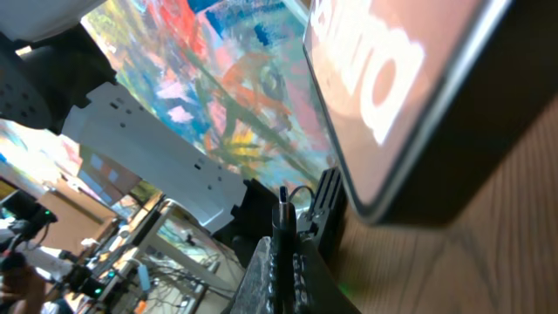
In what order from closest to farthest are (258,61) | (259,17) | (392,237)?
(392,237) → (259,17) → (258,61)

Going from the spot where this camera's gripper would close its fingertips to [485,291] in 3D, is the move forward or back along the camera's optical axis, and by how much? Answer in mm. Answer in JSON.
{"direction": "forward", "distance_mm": 153}

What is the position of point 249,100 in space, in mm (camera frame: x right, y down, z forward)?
(-97, -200, 1033)

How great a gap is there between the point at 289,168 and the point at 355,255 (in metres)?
0.869

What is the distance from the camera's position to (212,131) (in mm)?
1265

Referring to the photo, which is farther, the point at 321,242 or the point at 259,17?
the point at 259,17

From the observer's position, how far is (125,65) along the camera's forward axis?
1158mm

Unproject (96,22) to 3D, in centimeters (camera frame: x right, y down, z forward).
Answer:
(-67.2, -49.7, 104.5)

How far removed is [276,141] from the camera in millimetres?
1143

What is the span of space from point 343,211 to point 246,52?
2.061 feet

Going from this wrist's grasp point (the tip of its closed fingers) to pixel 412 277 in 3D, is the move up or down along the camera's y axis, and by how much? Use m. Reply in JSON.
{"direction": "down", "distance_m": 0.097}

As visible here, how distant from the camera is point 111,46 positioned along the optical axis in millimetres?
1109

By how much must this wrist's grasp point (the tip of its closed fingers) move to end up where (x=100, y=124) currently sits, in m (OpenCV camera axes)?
(-0.173, -0.066, 0.182)

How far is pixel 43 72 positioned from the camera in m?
0.259

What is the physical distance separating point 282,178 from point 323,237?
2.958ft

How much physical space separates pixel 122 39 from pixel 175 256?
0.972m

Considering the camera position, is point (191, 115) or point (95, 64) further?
point (191, 115)

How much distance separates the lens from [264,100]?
1004 millimetres

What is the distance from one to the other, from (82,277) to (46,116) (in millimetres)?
1139

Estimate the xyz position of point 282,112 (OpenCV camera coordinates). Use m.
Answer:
(0.024, -0.152, 1.016)

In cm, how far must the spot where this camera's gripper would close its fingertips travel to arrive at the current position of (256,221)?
25.1

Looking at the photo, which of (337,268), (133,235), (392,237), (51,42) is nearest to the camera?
(51,42)

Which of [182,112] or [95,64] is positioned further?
[182,112]

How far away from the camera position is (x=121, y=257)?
1325mm

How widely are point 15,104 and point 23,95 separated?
0.036 feet

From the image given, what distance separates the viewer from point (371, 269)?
1.139 ft

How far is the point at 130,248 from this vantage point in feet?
4.309
